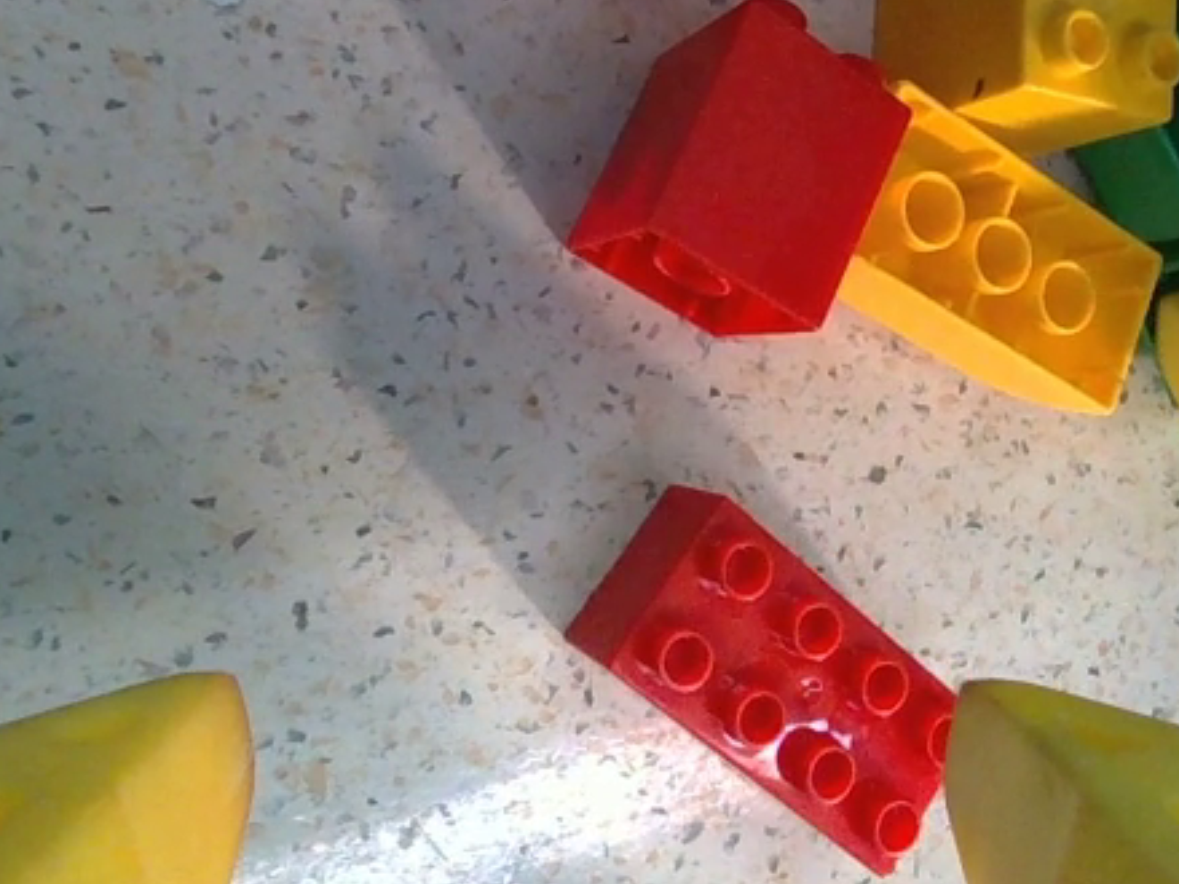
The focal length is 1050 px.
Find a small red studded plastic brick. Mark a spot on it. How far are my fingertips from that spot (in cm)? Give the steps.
Where the fingertips would meet: at (595, 735), depth ≈ 9.3 cm
Small red studded plastic brick: at (775, 676), depth ≈ 16.1 cm
Forward = object depth - fingertip depth = 16.1 - 9.3 = 6.8 cm
Right of the fingertips ≈ 2.9 cm
Down from the fingertips ≈ 1.6 cm
Distance = √(forward² + right² + down²) = √(6.8² + 2.9² + 1.6²) = 7.6 cm
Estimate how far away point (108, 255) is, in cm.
14.6
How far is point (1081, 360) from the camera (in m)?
0.18
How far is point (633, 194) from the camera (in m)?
0.15
